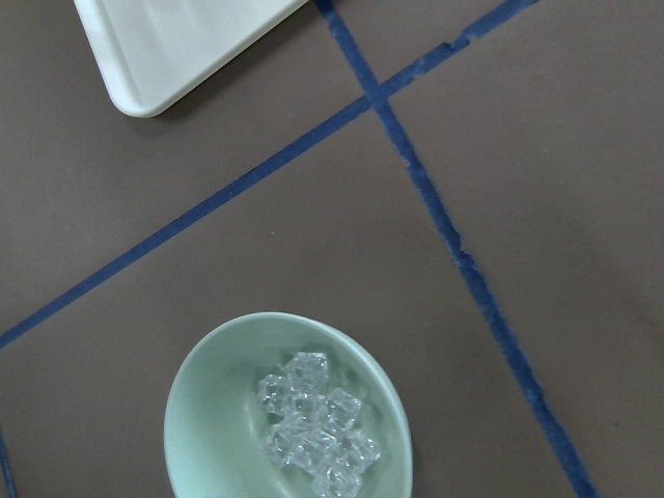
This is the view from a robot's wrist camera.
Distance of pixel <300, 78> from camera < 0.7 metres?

yes

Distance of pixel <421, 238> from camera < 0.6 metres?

yes

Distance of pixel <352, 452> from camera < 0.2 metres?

no

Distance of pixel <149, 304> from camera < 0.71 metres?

yes

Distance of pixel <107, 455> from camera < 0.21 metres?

no

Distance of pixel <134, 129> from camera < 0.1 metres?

no

